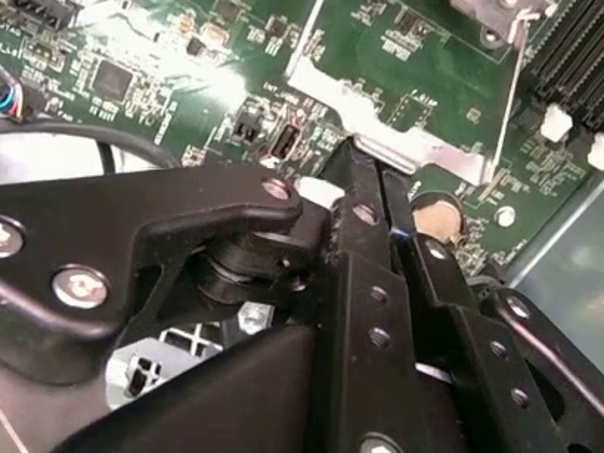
Pixel (84, 433) is how far from the camera?
60 millimeters
In this picture, how far from the camera is pixel (129, 191)?
91 millimeters
Give the depth of pixel (222, 258) relative to the camera.
111 millimeters
If you measured from the camera, would pixel (527, 433) or pixel (589, 377) be closer?
Pixel (527, 433)
how far apart pixel (65, 294) and pixel (84, 433)
16 millimeters
What is the true 3D distance from pixel (222, 258) to pixel (589, 377)?
70 millimeters
